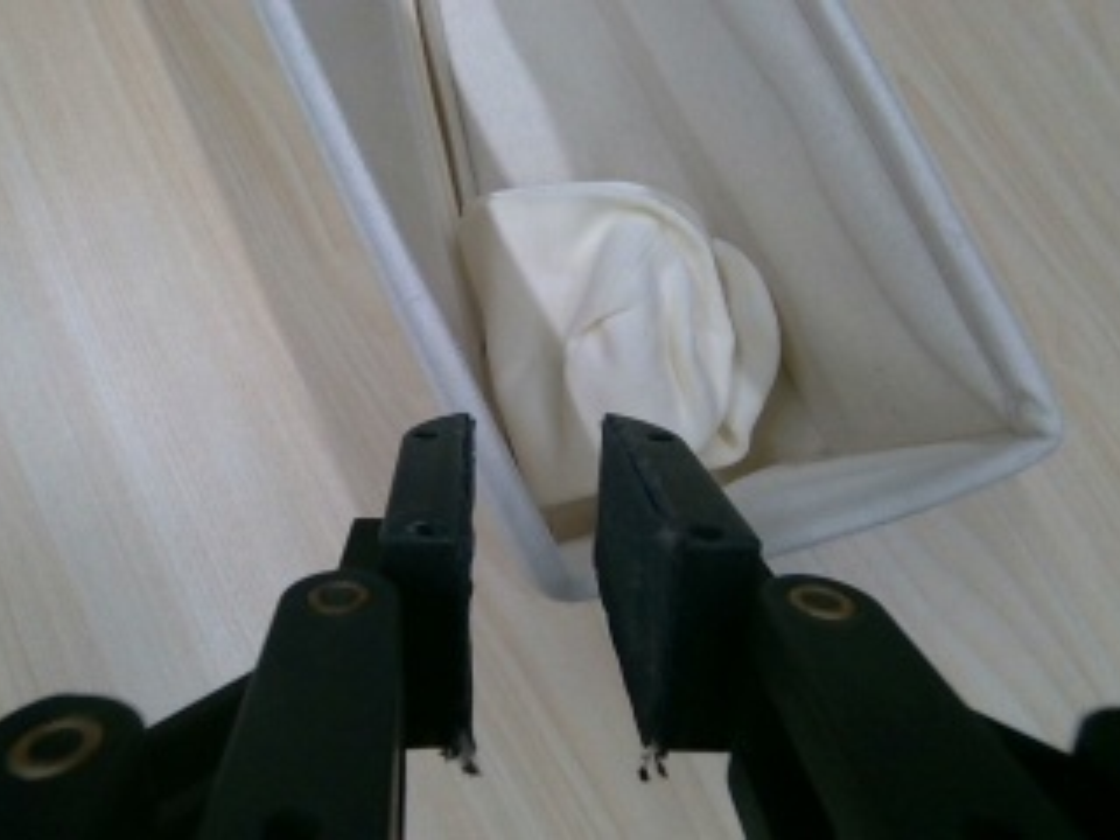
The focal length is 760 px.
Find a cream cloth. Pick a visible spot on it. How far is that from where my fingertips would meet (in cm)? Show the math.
Where the fingertips would meet: pixel (521, 464), depth: about 11.2 cm
Cream cloth: pixel (624, 302), depth: about 18.7 cm
Forward = object depth - fingertip depth = 18.7 - 11.2 = 7.5 cm
Right of the fingertips: about 3.1 cm
Down from the fingertips: about -3.5 cm
Straight-line distance = sqrt(forward^2 + right^2 + down^2) = sqrt(7.5^2 + 3.1^2 + (-3.5)^2) = 8.8 cm
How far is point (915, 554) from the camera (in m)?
0.235
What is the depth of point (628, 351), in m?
0.186
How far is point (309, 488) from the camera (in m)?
0.243
